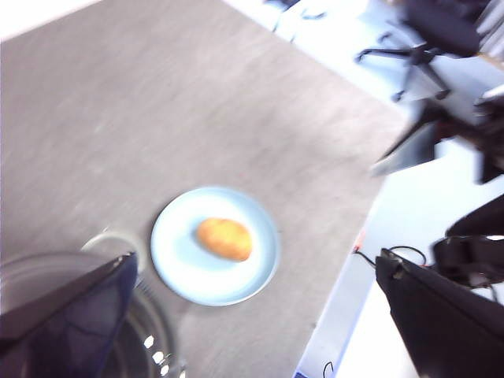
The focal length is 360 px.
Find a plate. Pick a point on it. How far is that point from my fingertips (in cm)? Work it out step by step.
Where the fingertips would meet: pixel (260, 275), depth: about 12.3 cm
Plate: pixel (183, 272), depth: about 53.2 cm
Forward = object depth - fingertip depth = 53.2 - 12.3 = 40.9 cm
Right of the fingertips: about -11.2 cm
Down from the fingertips: about 9.3 cm
Straight-line distance = sqrt(forward^2 + right^2 + down^2) = sqrt(40.9^2 + (-11.2)^2 + 9.3^2) = 43.4 cm
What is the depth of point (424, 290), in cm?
8.6
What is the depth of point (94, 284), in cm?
8.3
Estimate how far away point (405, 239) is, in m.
1.480
